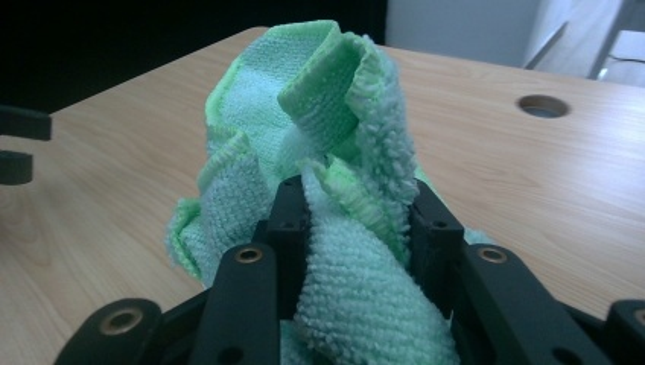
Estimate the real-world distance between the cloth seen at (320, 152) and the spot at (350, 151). 1.3 centimetres
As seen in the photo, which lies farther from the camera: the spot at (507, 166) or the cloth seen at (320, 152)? The spot at (507, 166)
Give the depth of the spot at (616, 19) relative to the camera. 130.9 centimetres
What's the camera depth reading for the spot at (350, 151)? 10.4 centimetres
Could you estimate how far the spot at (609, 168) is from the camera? 27.5 centimetres
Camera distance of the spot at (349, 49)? 9.3 centimetres
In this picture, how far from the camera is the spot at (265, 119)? 14.8 centimetres
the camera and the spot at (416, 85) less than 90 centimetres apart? Yes
